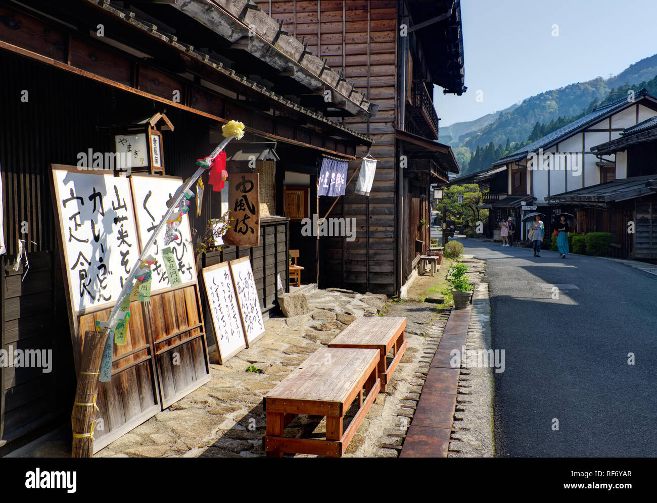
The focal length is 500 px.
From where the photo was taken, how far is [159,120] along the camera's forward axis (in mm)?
5848

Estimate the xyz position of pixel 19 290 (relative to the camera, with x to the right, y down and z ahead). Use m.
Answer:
(-3.01, 0.38, 4.84)

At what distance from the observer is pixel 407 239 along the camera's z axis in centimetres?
1845

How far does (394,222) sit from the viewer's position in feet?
50.5

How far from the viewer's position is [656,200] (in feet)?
84.4

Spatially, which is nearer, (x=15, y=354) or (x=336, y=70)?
(x=15, y=354)

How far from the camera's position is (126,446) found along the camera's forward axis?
5.15 meters

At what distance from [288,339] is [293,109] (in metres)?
4.38

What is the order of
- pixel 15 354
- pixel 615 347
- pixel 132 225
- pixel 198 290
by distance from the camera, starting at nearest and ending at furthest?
pixel 15 354
pixel 132 225
pixel 198 290
pixel 615 347

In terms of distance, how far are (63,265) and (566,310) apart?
11.9 metres

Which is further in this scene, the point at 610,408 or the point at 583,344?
the point at 583,344

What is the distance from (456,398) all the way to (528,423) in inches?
48.4

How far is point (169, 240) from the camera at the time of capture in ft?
19.9

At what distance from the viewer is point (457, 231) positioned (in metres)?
59.8

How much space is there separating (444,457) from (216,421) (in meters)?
2.69

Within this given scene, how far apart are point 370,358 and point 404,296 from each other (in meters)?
9.55

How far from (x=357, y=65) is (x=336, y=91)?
5.61 meters

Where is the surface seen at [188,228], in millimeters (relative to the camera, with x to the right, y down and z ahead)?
(-2042, -336, 7250)

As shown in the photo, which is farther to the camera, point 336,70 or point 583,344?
point 336,70

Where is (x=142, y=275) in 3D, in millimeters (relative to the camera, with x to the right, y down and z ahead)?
(-1950, 251, 5195)

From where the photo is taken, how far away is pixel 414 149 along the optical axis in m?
16.2

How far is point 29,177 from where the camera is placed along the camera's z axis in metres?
4.91

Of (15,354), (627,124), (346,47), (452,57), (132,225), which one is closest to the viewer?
(15,354)
